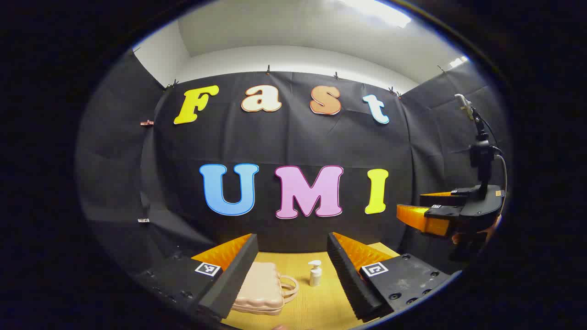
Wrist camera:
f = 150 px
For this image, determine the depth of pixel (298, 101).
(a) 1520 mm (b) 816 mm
(b)
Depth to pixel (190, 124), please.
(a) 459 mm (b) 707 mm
(b)
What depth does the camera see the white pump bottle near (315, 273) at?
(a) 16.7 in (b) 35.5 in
(a)
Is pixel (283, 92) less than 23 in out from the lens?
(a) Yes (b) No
(b)
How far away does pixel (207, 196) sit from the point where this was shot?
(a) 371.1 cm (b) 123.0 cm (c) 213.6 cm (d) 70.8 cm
(d)
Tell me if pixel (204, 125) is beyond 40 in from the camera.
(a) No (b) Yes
(a)
